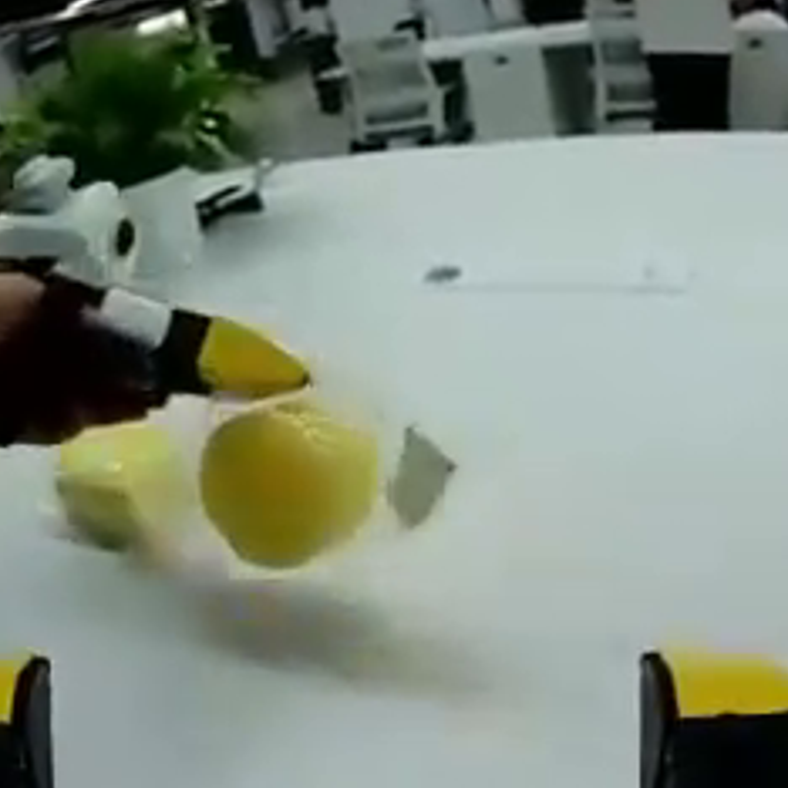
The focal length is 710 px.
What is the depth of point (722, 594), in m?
0.291
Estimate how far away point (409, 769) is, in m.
0.258
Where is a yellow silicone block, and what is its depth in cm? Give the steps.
Pixel: (287, 466)
Edges: (211, 518), (373, 436)
Apparent span = sqrt((373 - 211)^2 + (518 - 436)^2) = 182 px
Actual span ≈ 8.4 cm
Depth = focal length * actual span / apparent span = 710 * 8.4 / 182 = 32.8 cm
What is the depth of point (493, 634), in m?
0.313
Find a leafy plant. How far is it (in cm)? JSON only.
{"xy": [139, 109], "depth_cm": 84.8}
